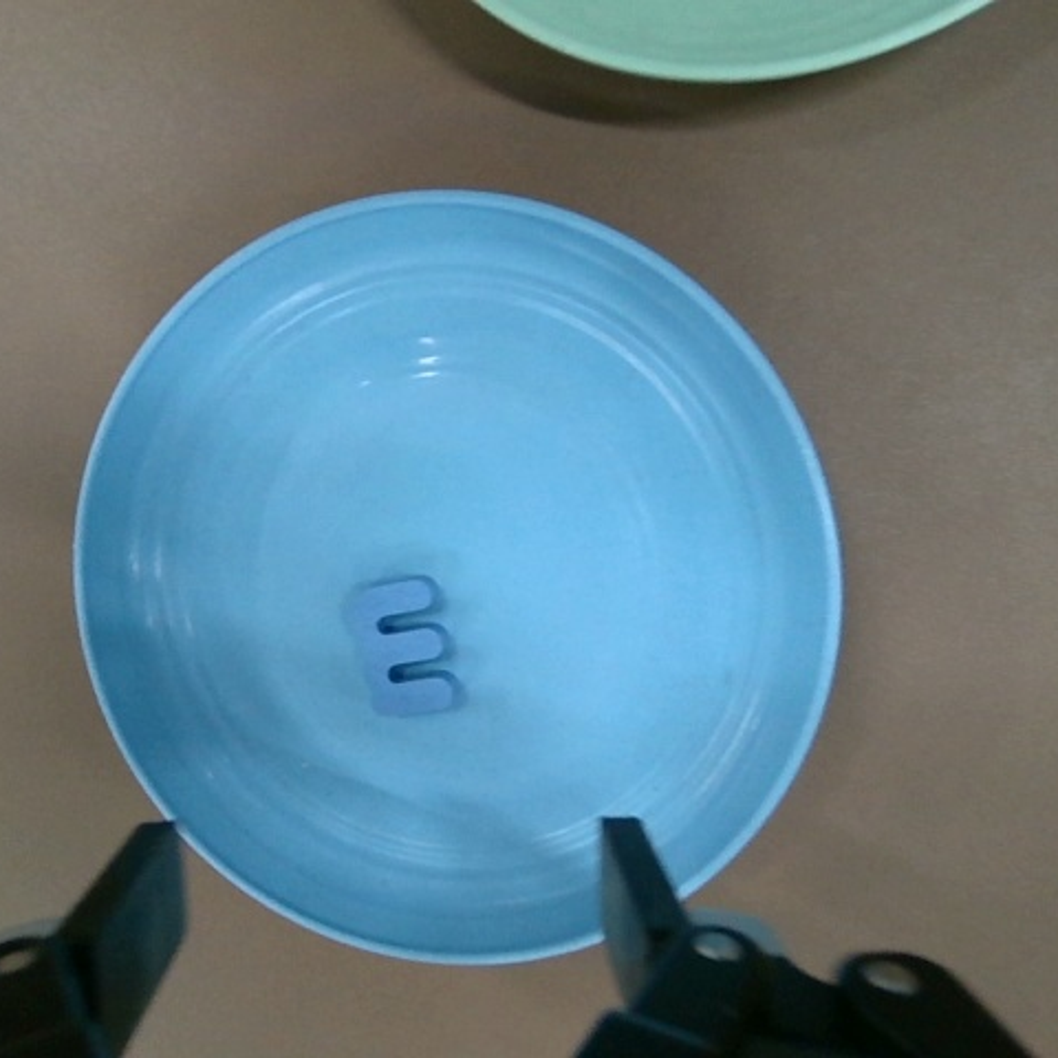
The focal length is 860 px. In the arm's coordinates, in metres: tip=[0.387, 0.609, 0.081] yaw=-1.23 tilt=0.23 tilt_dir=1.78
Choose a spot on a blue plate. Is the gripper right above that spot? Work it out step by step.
Blue plate: at (459, 556)
Spot straight below the gripper: (472, 717)
Offset right in the image ≈ -0.003 m
Offset up in the image ≈ 0.047 m
Image right, in the arm's axes = (cos(yaw), sin(yaw)) = (cos(-1.23), sin(-1.23)) = (0.334, -0.942)
Image up, in the arm's axes = (-sin(yaw), cos(yaw)) = (0.942, 0.334)
Move = offset right * image right + offset up * image up = -0.003 * (0.334, -0.942) + 0.047 * (0.942, 0.334) = (0.043, 0.019) m
New position = tip + move = (0.387, 0.609) + (0.043, 0.019) = (0.430, 0.628) m
Length of the move = sqrt(0.043^2 + 0.019^2) = 0.047 m
Lined up (within 0.02 m)? 0.047 >= 0.02, so no
